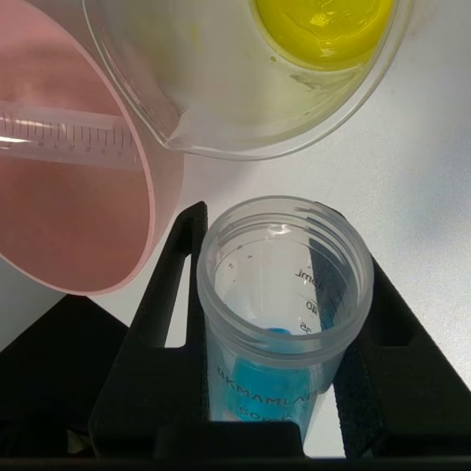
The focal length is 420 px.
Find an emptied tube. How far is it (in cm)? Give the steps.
Position in the image: (53, 135)
Edges: (43, 160), (49, 107)
Size in pixels = sqrt((49 - 43)^2 + (160 - 107)^2) = 53 px
Real size: about 2.8 cm
Distance = focal length * real size / size in pixels = 420 * 2.8 / 53 = 22.2 cm
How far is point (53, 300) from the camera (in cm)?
76.2
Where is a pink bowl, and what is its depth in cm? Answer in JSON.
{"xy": [70, 220], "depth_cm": 26.7}
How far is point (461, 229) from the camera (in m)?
0.201
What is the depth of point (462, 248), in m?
0.206
